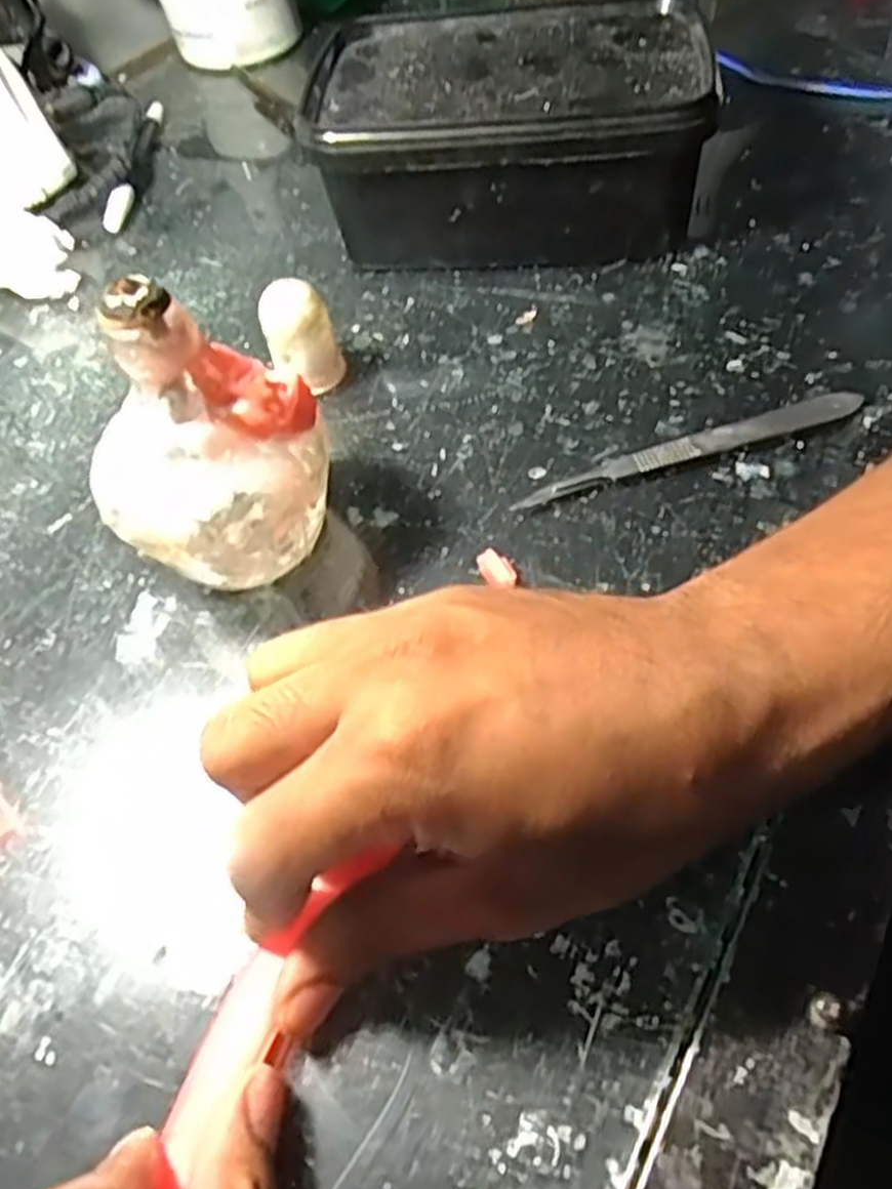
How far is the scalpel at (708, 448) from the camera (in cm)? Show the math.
Endpoints: (517, 502), (863, 397)
Real size ≈ 13.7 cm
Size in the image = √((863 - 517)² + (502 - 397)²) = 362 px
Focal length ≈ 810 px
Depth = focal length × real size / size in the image = 810 × 13.7 / 362 = 30.7 cm
